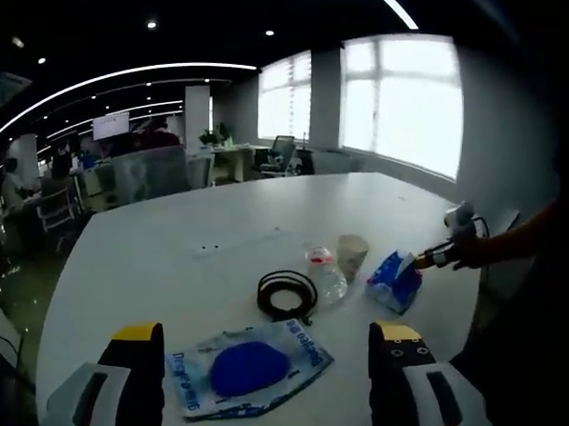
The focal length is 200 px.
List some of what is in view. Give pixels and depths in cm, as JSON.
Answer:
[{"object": "paper cup", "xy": [350, 255], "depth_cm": 40.0}, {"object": "counter", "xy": [170, 255], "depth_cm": 47.0}]

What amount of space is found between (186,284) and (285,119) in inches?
158.96

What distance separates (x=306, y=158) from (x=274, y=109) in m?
2.00

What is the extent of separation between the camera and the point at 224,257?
1.542ft

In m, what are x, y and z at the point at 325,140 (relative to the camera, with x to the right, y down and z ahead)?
(0.664, -1.195, 3.116)

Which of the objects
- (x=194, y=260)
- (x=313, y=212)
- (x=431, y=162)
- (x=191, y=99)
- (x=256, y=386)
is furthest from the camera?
(x=191, y=99)

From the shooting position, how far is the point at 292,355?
242mm

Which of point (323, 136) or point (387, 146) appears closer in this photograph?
point (387, 146)

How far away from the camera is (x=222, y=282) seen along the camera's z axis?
1.290 ft

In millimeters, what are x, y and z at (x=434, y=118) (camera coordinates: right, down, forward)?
(1713, -1122, 1635)

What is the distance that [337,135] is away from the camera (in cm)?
288.4

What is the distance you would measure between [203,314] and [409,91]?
2.81 metres

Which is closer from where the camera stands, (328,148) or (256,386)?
(256,386)

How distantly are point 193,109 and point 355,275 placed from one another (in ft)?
19.35

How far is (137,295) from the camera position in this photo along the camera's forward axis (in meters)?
0.33

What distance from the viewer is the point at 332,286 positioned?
0.38m

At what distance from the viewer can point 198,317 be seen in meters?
0.30

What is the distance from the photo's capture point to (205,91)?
15.319 feet
